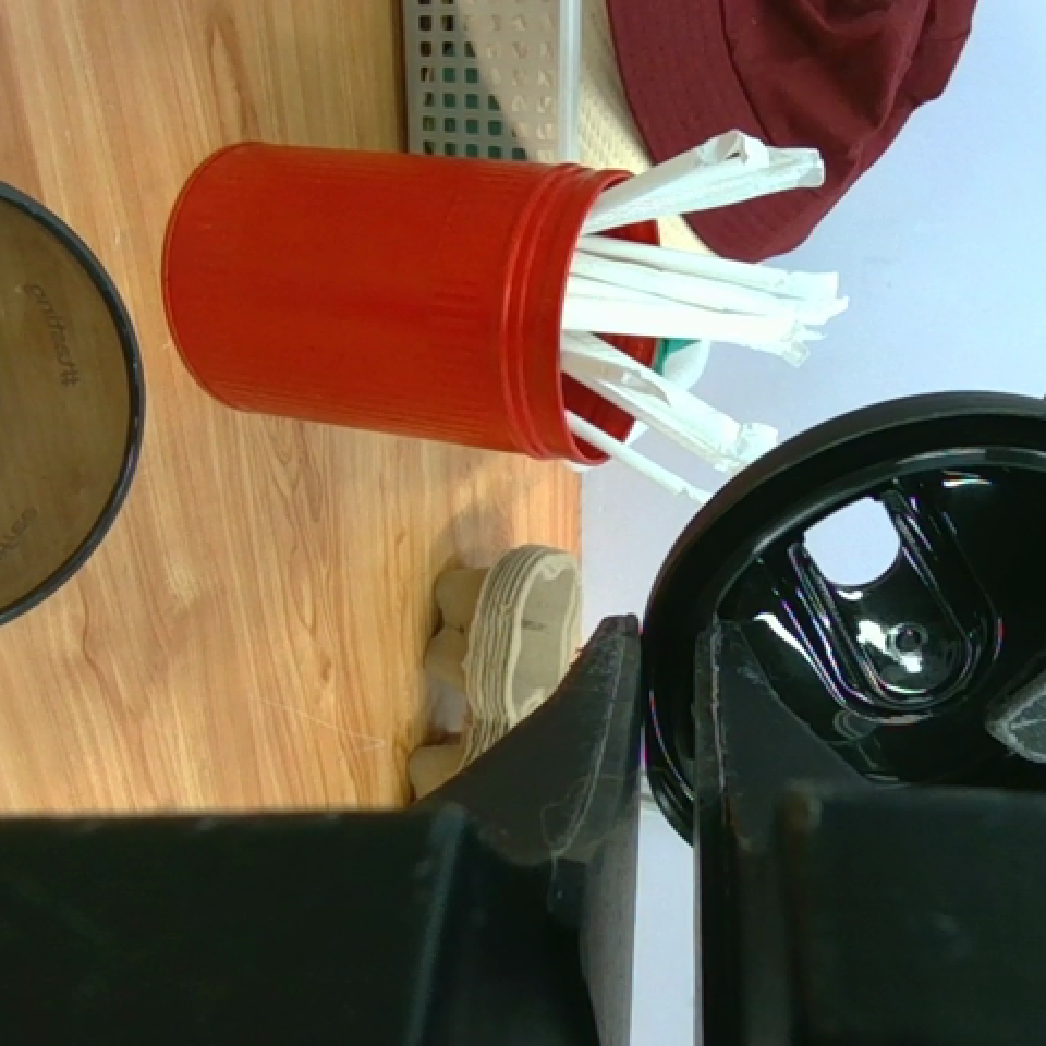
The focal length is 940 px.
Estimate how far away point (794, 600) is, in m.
0.147
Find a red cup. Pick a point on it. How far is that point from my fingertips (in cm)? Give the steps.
Where the fingertips would meet: pixel (657, 628), depth: about 14.9 cm
Red cup: pixel (367, 266), depth: about 30.8 cm
Ahead = object depth - fingertip depth = 30.8 - 14.9 = 15.9 cm
Right of the fingertips: about -9.6 cm
Down from the fingertips: about -10.0 cm
Distance = sqrt(ahead^2 + right^2 + down^2) = sqrt(15.9^2 + (-9.6)^2 + (-10.0)^2) = 21.1 cm
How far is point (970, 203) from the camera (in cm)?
59.9
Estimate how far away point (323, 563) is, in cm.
45.0
